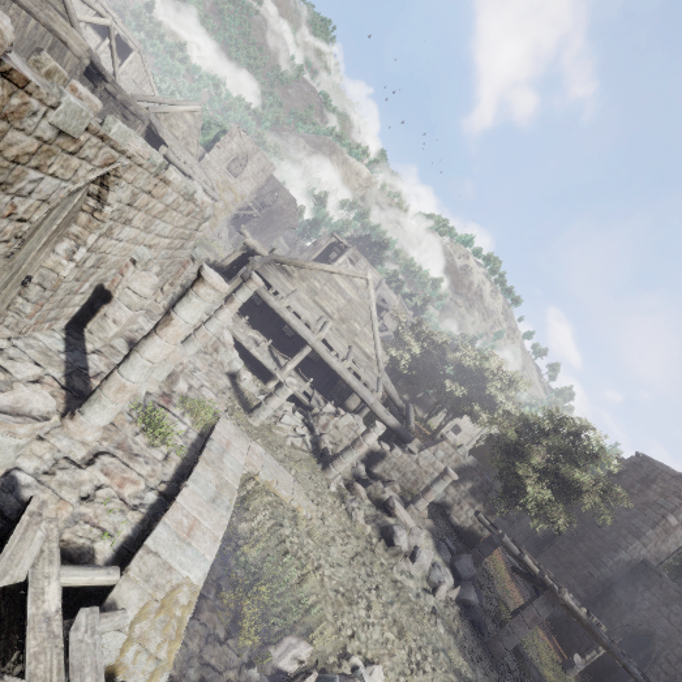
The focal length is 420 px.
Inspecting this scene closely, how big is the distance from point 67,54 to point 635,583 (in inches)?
1480

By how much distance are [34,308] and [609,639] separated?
60.3ft

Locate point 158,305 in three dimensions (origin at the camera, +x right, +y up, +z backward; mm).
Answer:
(-7319, 1378, -16439)

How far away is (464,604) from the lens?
14217mm

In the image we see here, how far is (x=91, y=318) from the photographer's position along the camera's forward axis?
35.8 ft

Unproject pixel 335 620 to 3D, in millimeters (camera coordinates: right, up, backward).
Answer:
(-141, -6706, -9744)

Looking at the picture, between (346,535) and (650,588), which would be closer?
(346,535)

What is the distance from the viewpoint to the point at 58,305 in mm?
9099

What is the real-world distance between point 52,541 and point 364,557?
380 inches

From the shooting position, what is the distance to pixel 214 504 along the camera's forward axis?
8.67 meters

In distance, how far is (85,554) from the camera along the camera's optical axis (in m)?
5.85

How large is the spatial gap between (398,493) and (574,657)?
34.8 feet

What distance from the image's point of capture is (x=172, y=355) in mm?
10842

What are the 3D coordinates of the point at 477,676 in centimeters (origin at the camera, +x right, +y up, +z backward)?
(387, -955, -1166)

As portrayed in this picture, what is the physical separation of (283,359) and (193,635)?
15.4m

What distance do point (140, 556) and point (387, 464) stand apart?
13556mm

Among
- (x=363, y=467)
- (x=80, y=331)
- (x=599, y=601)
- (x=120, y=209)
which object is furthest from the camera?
(x=599, y=601)

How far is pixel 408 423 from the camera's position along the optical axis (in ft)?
68.4

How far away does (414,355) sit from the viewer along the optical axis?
33.3 meters

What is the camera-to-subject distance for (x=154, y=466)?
338 inches

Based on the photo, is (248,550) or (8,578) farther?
(248,550)

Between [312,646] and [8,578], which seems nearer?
[8,578]

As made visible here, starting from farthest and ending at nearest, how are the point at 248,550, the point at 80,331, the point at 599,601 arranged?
the point at 599,601 → the point at 80,331 → the point at 248,550
